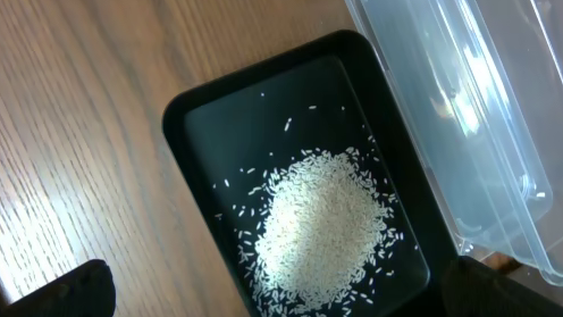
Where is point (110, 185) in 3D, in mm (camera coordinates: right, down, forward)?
(-133, 21, 285)

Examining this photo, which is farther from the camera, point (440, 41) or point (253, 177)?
point (253, 177)

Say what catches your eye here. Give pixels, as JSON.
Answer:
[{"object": "clear tub", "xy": [478, 113]}]

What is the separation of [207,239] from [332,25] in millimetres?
220

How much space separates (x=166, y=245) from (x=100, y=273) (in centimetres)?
21.7

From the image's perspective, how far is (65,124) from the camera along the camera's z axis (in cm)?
27.6

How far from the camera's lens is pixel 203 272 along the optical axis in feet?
1.003

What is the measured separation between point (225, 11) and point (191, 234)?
189 millimetres

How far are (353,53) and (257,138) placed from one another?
11.2 cm

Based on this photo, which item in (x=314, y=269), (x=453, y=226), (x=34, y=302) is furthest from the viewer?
(x=453, y=226)

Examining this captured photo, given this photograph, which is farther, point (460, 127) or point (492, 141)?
point (460, 127)

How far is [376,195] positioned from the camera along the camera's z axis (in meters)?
0.350

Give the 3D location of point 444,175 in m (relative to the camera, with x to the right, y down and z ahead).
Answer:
(0.155, 0.016, 0.353)

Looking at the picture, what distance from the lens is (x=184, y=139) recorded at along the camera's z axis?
0.300 meters

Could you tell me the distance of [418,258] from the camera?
0.363m

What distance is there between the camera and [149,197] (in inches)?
11.55

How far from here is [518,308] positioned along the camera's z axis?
70 millimetres

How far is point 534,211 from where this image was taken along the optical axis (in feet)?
1.290
